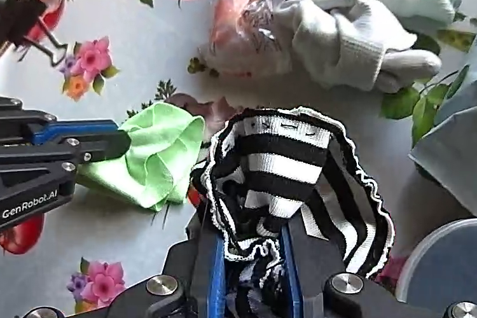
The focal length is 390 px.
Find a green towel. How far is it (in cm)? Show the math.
Location: (147, 175)
Edge pixels: (125, 199), (163, 102)
Size in the image = sqrt((163 - 125)^2 + (199 - 102)^2) = 104 px
Actual size ≈ 6.6 cm
Distance from the camera = focal length * actual size / size in the image = 390 * 6.6 / 104 = 24.8 cm
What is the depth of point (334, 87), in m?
0.245
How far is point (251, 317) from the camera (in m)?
0.100
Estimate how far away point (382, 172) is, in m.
0.223
